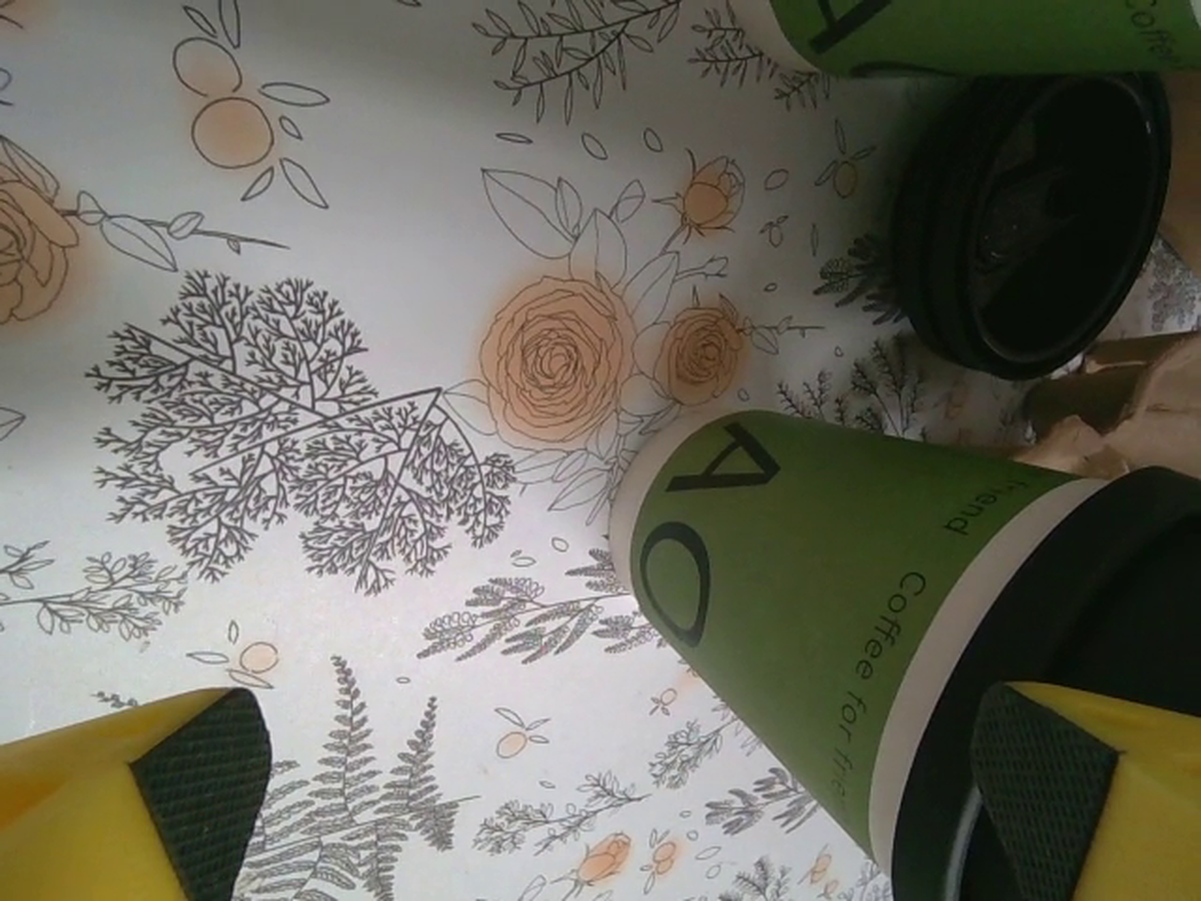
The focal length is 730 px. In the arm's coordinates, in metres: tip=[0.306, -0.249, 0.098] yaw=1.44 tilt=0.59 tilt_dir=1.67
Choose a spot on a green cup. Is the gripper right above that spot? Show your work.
Green cup: pixel (819, 564)
Spot straight below the gripper: (407, 508)
Error right in the image ≈ 0.051 m
Error up in the image ≈ 0.002 m
Image right, in the arm's axes = (cos(yaw), sin(yaw)) = (cos(1.44), sin(1.44)) = (0.130, 0.991)
Image up, in the arm's axes = (-sin(yaw), cos(yaw)) = (-0.991, 0.130)
Move = error right × image right + error up × image up = 0.051 × (0.130, 0.991) + 0.002 × (-0.991, 0.130) = (0.005, 0.051) m
New position = tip + move = (0.306, -0.249) + (0.005, 0.051) = (0.311, -0.198) m
Length of the move = √(0.005² + 0.051²) = 0.051 m
Lined up (within 0.02 m)? 0.051 ≥ 0.02, so no
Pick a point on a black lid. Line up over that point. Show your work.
Black lid: pixel (1027, 211)
Spot straight below the gripper: (407, 508)
Error right in the image ≈ 0.189 m
Error up in the image ≈ 0.059 m
Image right, in the arm's axes = (cos(yaw), sin(yaw)) = (cos(1.44), sin(1.44)) = (0.130, 0.991)
Image up, in the arm's axes = (-sin(yaw), cos(yaw)) = (-0.991, 0.130)
Move = error right × image right + error up × image up = 0.189 × (0.130, 0.991) + 0.059 × (-0.991, 0.130) = (-0.034, 0.195) m
New position = tip + move = (0.306, -0.249) + (-0.034, 0.195) = (0.272, -0.054) m
Length of the move = √((-0.034)² + 0.195²) = 0.198 m
Lined up to begin with (within 0.02 m)? 0.198 ≥ 0.02, so no
